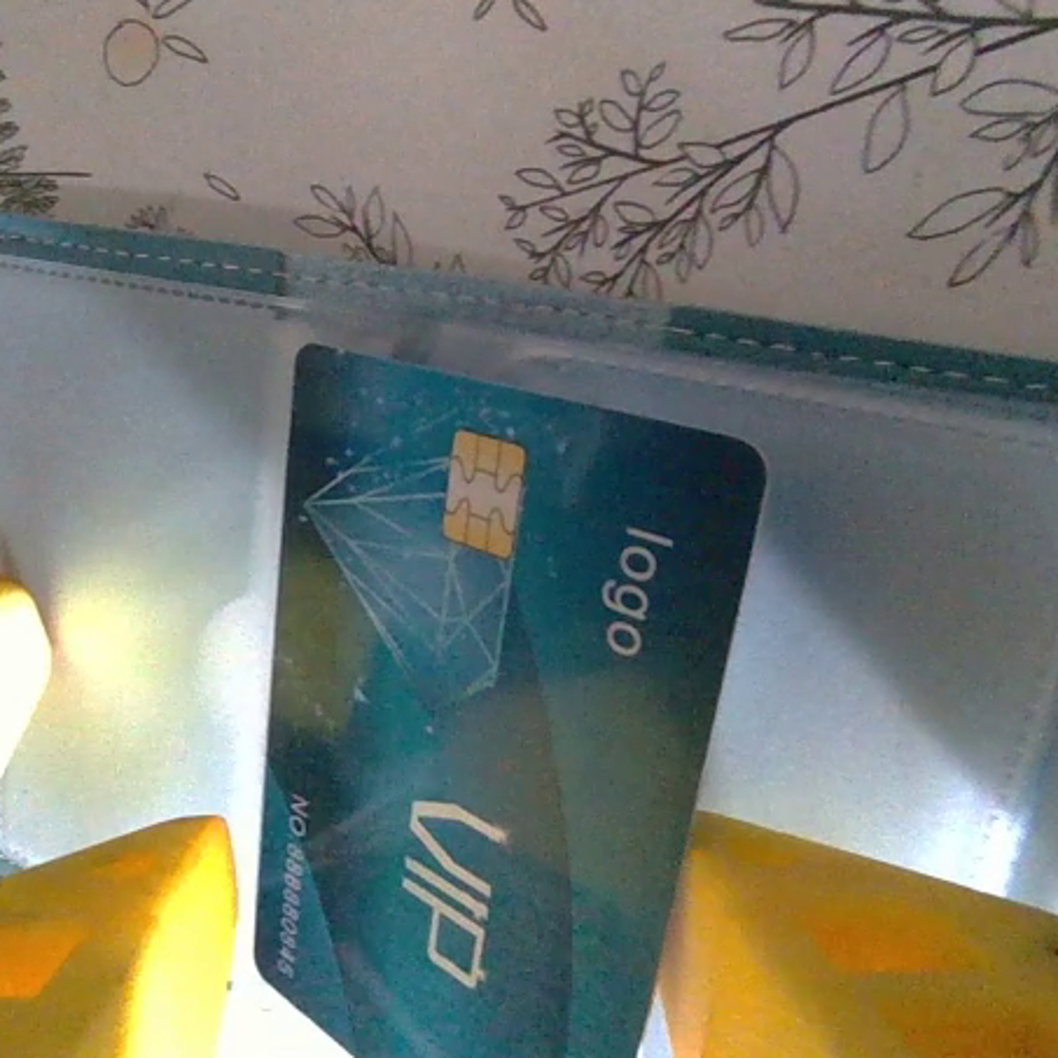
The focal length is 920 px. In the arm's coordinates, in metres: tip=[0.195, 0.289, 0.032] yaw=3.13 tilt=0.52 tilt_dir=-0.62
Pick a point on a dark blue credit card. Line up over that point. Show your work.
Dark blue credit card: at (496, 701)
Spot straight below the gripper: (454, 845)
Error right in the picture: about 0.005 m
Error up in the picture: about 0.017 m
Picture right, in the arm's axes = (cos(yaw), sin(yaw)) = (cos(3.13), sin(3.13)) = (-1.000, 0.012)
Picture up, in the arm's axes = (-sin(yaw), cos(yaw)) = (-0.012, -1.000)
Move = error right * picture right + error up * picture up = 0.005 * (-1.000, 0.012) + 0.017 * (-0.012, -1.000) = (-0.005, -0.017) m
New position = tip + move = (0.195, 0.289) + (-0.005, -0.017) = (0.190, 0.272) m
Distance to move = sqrt((-0.005)^2 + (-0.017)^2) = 0.018 m
Lined up to begin with (within 0.02 m)? 0.018 < 0.02, so yes
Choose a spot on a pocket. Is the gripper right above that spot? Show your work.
Pocket: at (470, 316)
Spot straight below the gripper: (454, 845)
Error right in the picture: about -0.003 m
Error up in the picture: about 0.056 m
Picture right, in the arm's axes = (cos(yaw), sin(yaw)) = (cos(3.13), sin(3.13)) = (-1.000, 0.012)
Picture up, in the arm's axes = (-sin(yaw), cos(yaw)) = (-0.012, -1.000)
Move = error right * picture right + error up * picture up = -0.003 * (-1.000, 0.012) + 0.056 * (-0.012, -1.000) = (0.002, -0.056) m
New position = tip + move = (0.195, 0.289) + (0.002, -0.056) = (0.197, 0.233) m
Distance to move = sqrt(0.002^2 + (-0.056)^2) = 0.056 m
Lined up (within 0.02 m)? 0.056 >= 0.02, so no
